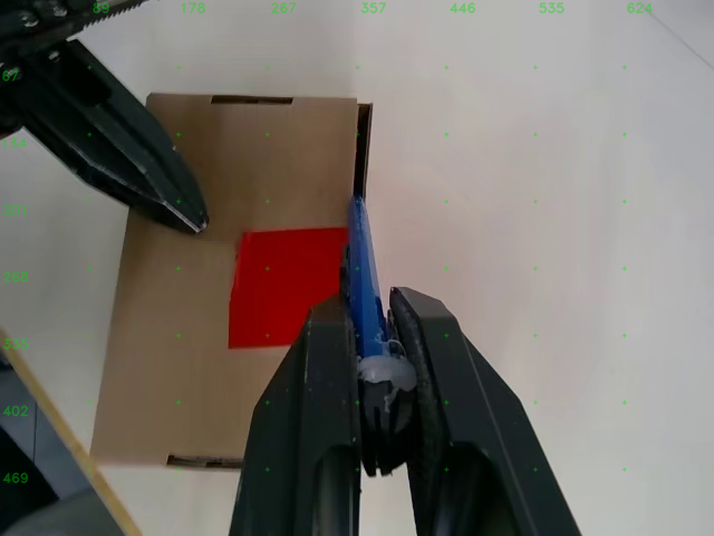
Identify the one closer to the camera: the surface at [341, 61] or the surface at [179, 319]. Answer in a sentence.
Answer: Looking at the surface at [341, 61] and the surface at [179, 319], the camera sits closer to the surface at [179, 319].
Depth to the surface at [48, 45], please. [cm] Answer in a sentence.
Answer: Seen from the camera, the surface at [48, 45] lies at a depth of 13.3 centimetres.
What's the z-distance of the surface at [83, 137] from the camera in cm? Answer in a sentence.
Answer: The surface at [83, 137] is at a depth of 13.5 centimetres.
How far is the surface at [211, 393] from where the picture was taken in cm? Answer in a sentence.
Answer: From the look of it, the surface at [211, 393] is 13.6 centimetres from the camera.
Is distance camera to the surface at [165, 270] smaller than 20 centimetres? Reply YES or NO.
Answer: YES
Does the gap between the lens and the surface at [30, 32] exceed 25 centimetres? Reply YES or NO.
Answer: NO
